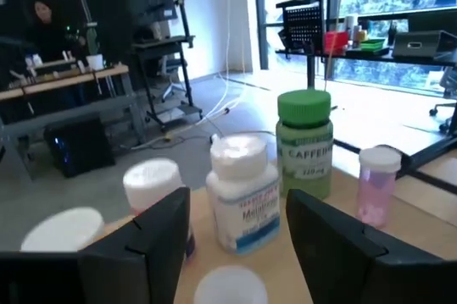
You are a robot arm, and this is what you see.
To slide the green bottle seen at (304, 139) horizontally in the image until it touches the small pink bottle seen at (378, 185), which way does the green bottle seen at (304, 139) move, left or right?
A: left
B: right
B
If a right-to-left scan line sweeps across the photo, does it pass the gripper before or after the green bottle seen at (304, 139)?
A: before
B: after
B
